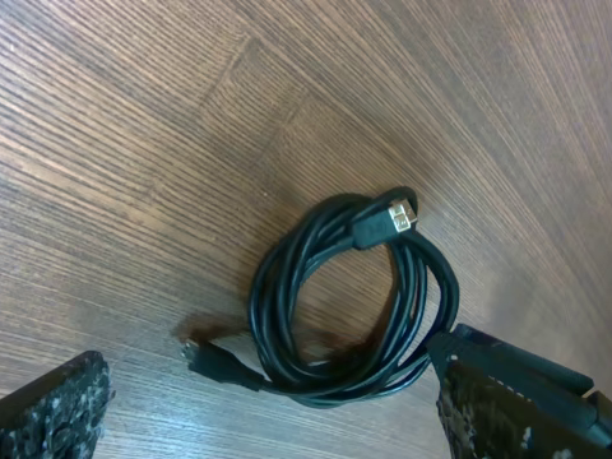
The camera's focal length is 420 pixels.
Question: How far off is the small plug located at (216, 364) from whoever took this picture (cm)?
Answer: Depth: 20.9 centimeters.

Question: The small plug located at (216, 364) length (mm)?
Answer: Somewhere around 48 millimeters.

